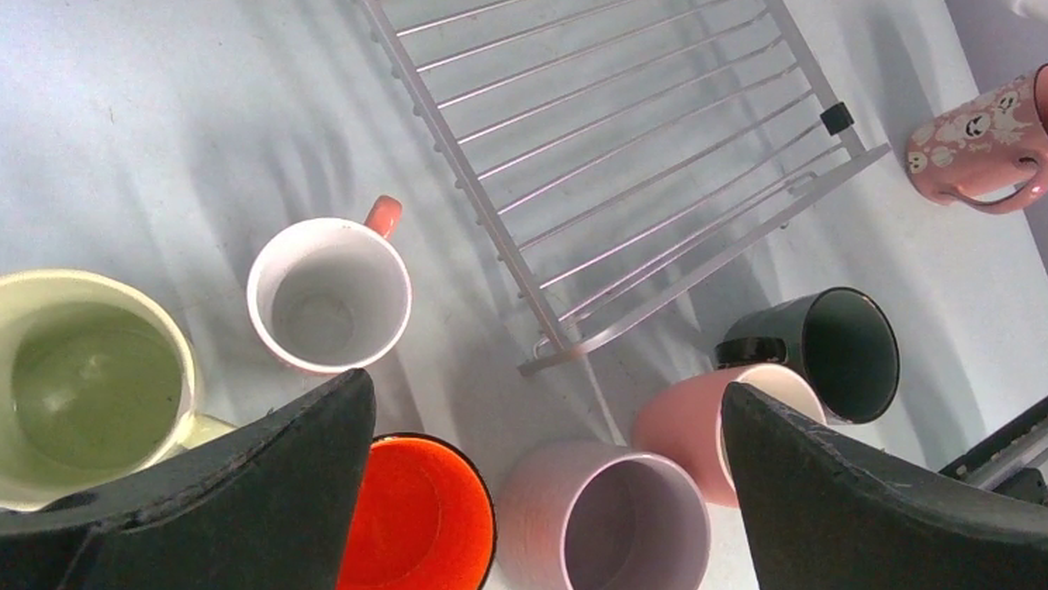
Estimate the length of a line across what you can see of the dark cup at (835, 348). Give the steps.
Physical span ≈ 10.4 cm
Opposite edges: (752, 313), (898, 376)
Apparent span = √((898 − 752)² + (376 − 313)²) = 159 px
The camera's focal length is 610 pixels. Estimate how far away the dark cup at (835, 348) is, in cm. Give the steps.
Depth = focal length × physical span / apparent span = 610 × 10.4 / 159 = 39.9 cm
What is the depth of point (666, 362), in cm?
43.4
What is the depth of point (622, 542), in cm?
38.6
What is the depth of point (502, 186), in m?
0.404
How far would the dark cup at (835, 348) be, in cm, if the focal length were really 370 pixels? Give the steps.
Depth = focal length × physical span / apparent span = 370 × 10.4 / 159 = 24.2 cm
